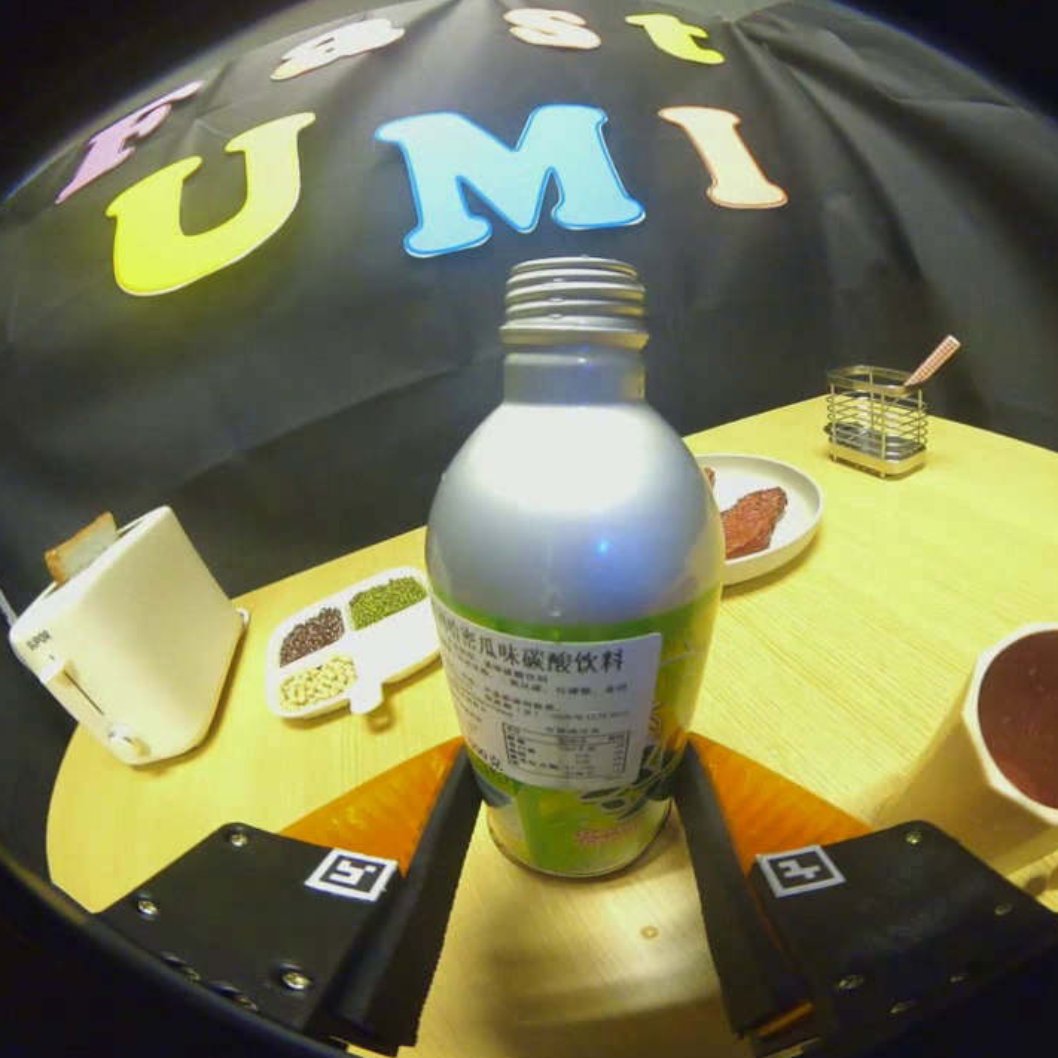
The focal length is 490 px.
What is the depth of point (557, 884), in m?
0.140
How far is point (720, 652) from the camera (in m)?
0.251
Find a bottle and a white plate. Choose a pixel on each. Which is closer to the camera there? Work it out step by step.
Bottle: pixel (575, 534), depth ≈ 7.6 cm
White plate: pixel (747, 470), depth ≈ 41.1 cm
Compare the depths: 7.6 < 41.1
Answer: bottle
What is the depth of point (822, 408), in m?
0.610
